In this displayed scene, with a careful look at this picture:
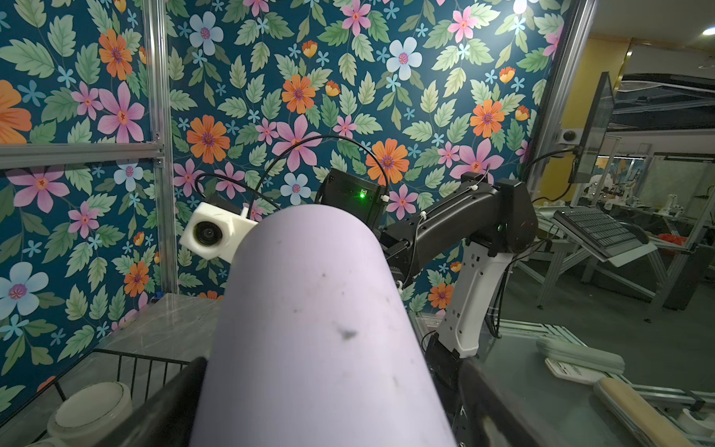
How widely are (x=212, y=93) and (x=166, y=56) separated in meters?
0.137

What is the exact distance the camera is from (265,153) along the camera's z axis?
71.7cm

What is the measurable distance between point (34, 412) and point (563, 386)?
110.9 centimetres

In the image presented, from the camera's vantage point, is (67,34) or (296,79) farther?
(296,79)

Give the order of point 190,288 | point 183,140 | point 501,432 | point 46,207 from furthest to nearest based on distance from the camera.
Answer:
point 190,288, point 183,140, point 46,207, point 501,432

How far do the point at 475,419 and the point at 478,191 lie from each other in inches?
13.67

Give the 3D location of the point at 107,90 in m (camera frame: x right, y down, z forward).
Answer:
(-0.534, -0.267, 0.516)

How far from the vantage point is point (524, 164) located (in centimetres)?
76.4

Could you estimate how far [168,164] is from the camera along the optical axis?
695 mm

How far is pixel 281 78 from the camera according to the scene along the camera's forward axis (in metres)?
0.670

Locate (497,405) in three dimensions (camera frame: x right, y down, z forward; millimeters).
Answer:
(39, 48, 76)

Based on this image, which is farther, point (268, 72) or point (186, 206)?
point (186, 206)

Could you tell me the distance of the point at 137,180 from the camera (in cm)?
63.1

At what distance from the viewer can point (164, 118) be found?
25.94 inches

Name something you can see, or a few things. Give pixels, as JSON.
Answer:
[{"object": "upturned white cup", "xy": [91, 407]}]

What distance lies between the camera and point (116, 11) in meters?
0.517

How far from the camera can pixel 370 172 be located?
75.1 centimetres

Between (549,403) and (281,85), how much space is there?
38.25 inches
